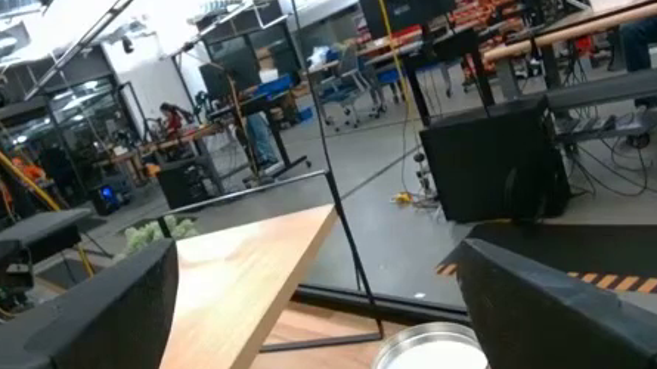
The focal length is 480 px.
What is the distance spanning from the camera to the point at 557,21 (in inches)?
100.23

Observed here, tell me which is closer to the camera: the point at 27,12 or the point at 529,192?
the point at 529,192

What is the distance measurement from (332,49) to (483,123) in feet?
9.074

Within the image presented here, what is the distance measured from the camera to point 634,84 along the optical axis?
227.4 centimetres

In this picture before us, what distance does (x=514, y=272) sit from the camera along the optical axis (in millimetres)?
90

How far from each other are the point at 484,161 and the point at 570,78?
103.2 centimetres

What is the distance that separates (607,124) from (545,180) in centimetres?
56.7

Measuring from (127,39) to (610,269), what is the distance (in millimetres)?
4545

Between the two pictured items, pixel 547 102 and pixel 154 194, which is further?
pixel 154 194

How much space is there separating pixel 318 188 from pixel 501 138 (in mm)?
2091

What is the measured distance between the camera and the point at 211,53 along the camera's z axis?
179.99 inches

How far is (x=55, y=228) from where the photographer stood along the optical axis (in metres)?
0.988

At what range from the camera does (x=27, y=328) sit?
61 mm

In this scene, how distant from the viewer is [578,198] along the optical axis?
98.96 inches

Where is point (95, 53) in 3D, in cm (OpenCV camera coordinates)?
(-240.0, -134.5, 464.8)

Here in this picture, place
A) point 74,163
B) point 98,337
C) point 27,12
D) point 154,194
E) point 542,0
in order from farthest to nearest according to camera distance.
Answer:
point 154,194 → point 74,163 → point 27,12 → point 542,0 → point 98,337

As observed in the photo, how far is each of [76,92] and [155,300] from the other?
209.16 inches

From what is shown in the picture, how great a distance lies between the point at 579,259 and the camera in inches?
79.75

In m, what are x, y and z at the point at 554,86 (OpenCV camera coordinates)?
(1.262, -0.555, 2.807)

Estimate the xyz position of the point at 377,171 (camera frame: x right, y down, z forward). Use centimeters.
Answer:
(39.6, -10.7, 407.3)

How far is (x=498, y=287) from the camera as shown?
9.5cm

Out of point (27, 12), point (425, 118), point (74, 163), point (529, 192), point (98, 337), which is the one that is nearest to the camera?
point (98, 337)

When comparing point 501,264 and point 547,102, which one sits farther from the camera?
point 547,102
